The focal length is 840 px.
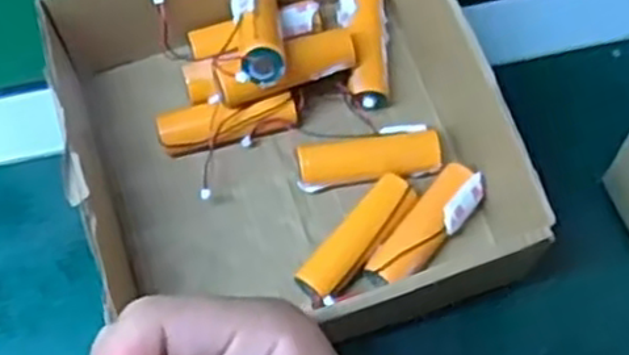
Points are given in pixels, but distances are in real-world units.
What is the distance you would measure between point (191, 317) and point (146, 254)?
0.562 ft

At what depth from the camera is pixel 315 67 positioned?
432 millimetres

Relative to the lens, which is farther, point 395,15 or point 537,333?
point 395,15

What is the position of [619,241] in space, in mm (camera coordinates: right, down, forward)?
(153, 32, 426)

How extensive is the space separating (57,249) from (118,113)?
78 millimetres

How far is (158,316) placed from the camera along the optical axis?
256 millimetres

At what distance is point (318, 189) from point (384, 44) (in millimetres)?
91

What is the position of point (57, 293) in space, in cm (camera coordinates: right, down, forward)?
(-12.9, 5.8, 41.8)

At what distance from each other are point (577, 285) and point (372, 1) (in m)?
0.184

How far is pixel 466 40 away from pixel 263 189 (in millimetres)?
126

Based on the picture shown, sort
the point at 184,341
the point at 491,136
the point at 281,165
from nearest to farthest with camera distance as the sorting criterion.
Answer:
1. the point at 184,341
2. the point at 491,136
3. the point at 281,165

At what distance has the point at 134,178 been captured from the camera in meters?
0.438

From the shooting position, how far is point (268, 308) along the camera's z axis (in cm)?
27.0

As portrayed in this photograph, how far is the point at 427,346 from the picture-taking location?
40.3cm

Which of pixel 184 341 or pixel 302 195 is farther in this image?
pixel 302 195

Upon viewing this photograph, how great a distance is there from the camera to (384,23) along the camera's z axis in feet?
1.518

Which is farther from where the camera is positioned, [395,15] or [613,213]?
[395,15]

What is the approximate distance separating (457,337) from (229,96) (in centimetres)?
16.3

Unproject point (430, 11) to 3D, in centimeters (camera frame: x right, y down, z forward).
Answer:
(5.8, -8.3, 42.8)

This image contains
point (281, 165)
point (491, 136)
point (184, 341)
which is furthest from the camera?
point (281, 165)

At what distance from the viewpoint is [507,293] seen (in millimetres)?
409

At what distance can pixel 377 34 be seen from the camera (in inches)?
17.94

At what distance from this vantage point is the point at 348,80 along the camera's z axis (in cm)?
44.4
